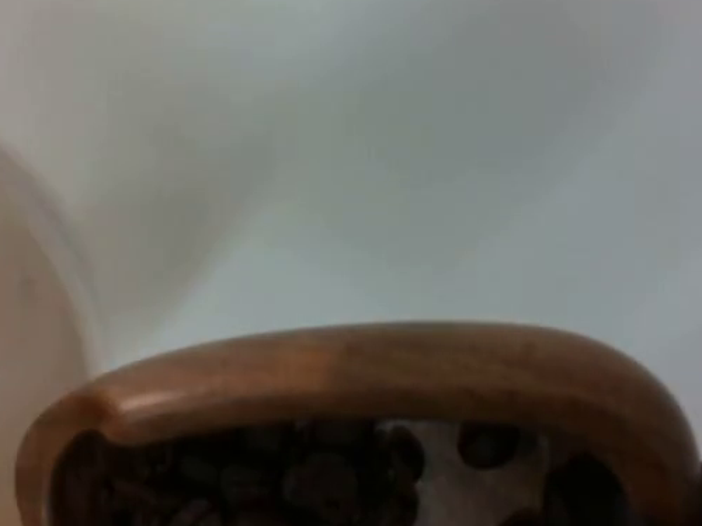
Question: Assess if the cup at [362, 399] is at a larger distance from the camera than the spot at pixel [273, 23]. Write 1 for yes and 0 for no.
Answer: 0

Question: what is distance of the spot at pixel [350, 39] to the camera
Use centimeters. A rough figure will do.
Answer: 33 cm

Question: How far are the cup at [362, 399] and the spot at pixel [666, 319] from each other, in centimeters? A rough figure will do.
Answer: 25 cm

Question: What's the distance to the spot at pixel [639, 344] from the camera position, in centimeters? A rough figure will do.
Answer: 33 cm

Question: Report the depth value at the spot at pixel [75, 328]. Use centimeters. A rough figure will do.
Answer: 33 cm

